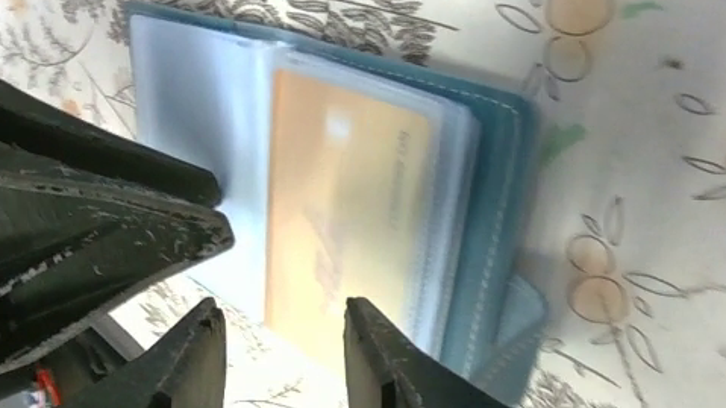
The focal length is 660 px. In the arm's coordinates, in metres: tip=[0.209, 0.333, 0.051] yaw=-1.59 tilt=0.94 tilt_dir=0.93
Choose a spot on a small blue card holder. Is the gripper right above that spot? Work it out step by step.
Small blue card holder: pixel (497, 305)
Going straight down, the gripper lands at: (382, 267)
Error right in the image ≈ 0.029 m
Error up in the image ≈ -0.003 m
Image right, in the arm's axes = (cos(yaw), sin(yaw)) = (cos(-1.59), sin(-1.59)) = (-0.019, -1.000)
Image up, in the arm's axes = (-sin(yaw), cos(yaw)) = (1.000, -0.019)
Move = error right * image right + error up * image up = 0.029 * (-0.019, -1.000) + (-0.003) * (1.000, -0.019) = (-0.004, -0.029) m
Goal = tip + move = (0.209, 0.333) + (-0.004, -0.029) = (0.205, 0.304) m
Distance to move = sqrt((-0.004)^2 + (-0.029)^2) = 0.029 m
Lined up (within 0.02 m)? 0.029 >= 0.02, so no
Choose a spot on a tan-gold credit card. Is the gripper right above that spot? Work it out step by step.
Tan-gold credit card: pixel (350, 153)
Going straight down, the gripper lands at: (382, 267)
Error right in the image ≈ -0.012 m
Error up in the image ≈ 0.028 m
Image right, in the arm's axes = (cos(yaw), sin(yaw)) = (cos(-1.59), sin(-1.59)) = (-0.019, -1.000)
Image up, in the arm's axes = (-sin(yaw), cos(yaw)) = (1.000, -0.019)
Move = error right * image right + error up * image up = -0.012 * (-0.019, -1.000) + 0.028 * (1.000, -0.019) = (0.028, 0.011) m
Goal = tip + move = (0.209, 0.333) + (0.028, 0.011) = (0.237, 0.344) m
Distance to move = sqrt(0.028^2 + 0.011^2) = 0.030 m
Lined up (within 0.02 m)? 0.030 >= 0.02, so no
